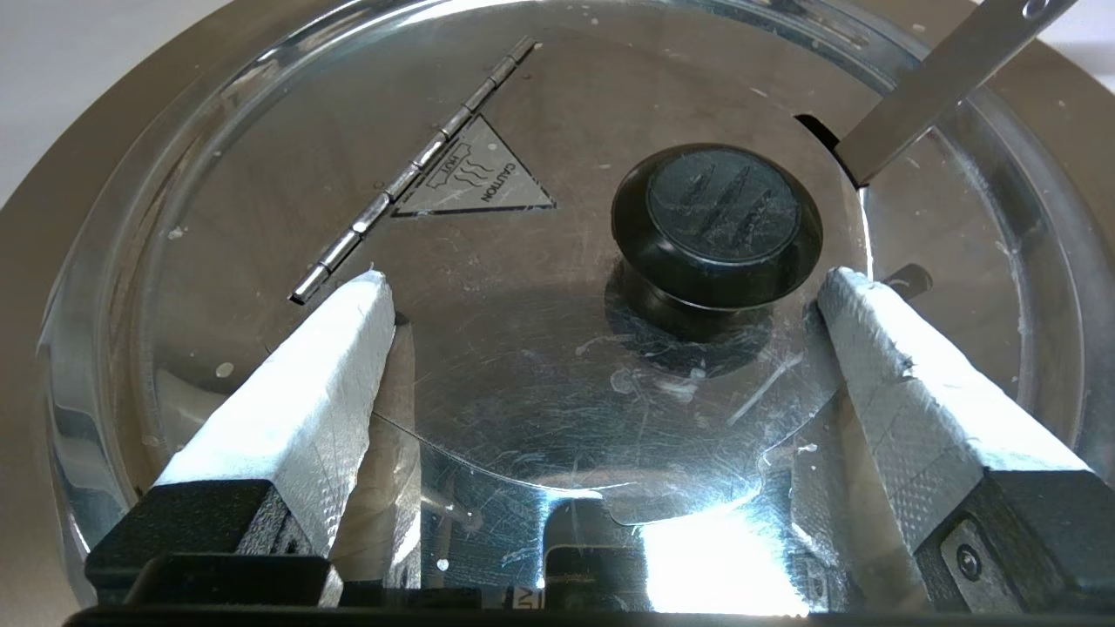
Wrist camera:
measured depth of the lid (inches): 5
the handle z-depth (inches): 5
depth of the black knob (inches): 5
